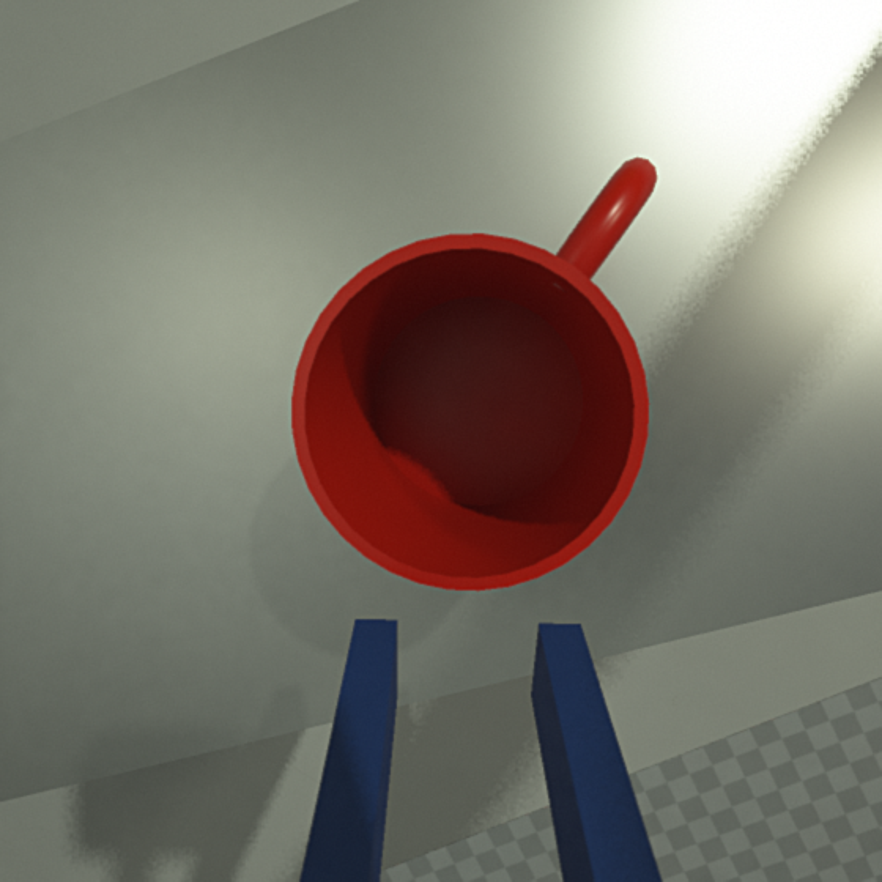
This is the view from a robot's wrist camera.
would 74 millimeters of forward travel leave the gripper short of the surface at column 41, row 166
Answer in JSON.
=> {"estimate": true}
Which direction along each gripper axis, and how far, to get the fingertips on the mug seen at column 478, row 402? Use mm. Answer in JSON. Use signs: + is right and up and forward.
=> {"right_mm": 7, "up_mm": 23, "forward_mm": 95}
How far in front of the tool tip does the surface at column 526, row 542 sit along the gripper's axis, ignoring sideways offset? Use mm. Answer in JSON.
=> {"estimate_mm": 31}
